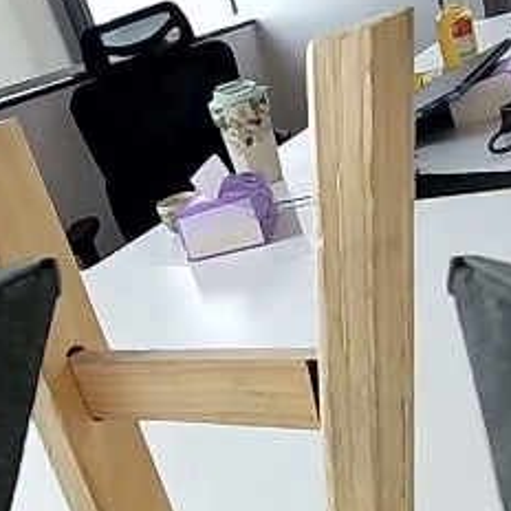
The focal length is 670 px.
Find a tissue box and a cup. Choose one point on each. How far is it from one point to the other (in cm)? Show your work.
Tissue box: pixel (225, 221), depth ≈ 73.9 cm
Cup: pixel (238, 109), depth ≈ 93.4 cm
Gap in the image plane ≈ 16.2 cm
Depth gap = 93.4 - 73.9 = 19.5 cm
Straight-line distance = sqrt(gap in the image plane^2 + depth gap^2) = sqrt(16.2^2 + 19.5^2) = 25.4 cm
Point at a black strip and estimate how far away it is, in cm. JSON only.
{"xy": [479, 181], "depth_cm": 71.4}
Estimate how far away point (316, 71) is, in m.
0.133
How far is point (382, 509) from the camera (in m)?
0.158
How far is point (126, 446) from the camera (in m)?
0.214
